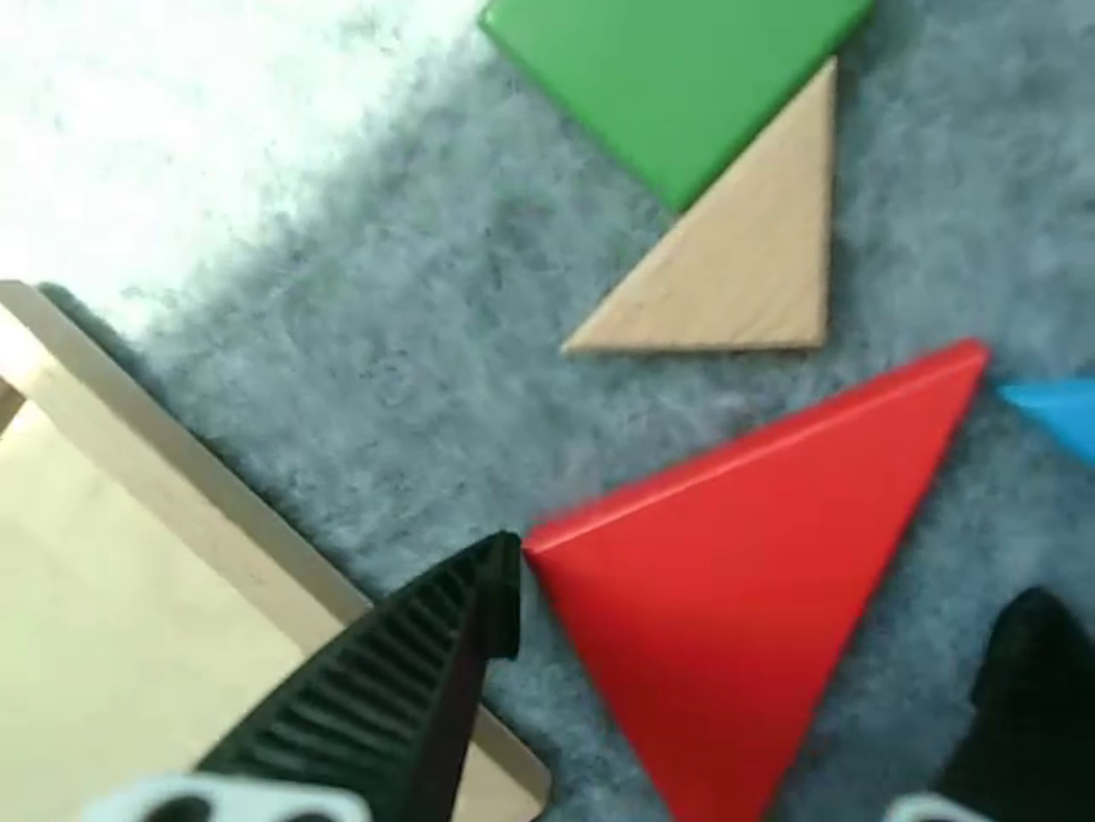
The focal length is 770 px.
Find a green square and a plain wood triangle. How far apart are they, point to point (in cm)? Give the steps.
Green square: at (676, 71), depth ≈ 9.2 cm
Plain wood triangle: at (736, 276), depth ≈ 9.8 cm
Gap in the image plane ≈ 2.5 cm
Depth gap = 9.8 − 9.2 = 0.6 cm
Straight-line distance = √(gap in the image plane² + depth gap²) = √(2.5² + 0.6²) = 2.6 cm
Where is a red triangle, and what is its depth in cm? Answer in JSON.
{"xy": [770, 516], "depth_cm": 10.3}
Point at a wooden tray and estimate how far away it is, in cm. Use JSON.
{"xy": [190, 488], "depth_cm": 12.1}
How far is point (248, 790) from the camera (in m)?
0.071
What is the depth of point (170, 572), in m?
0.134
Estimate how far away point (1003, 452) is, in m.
0.109
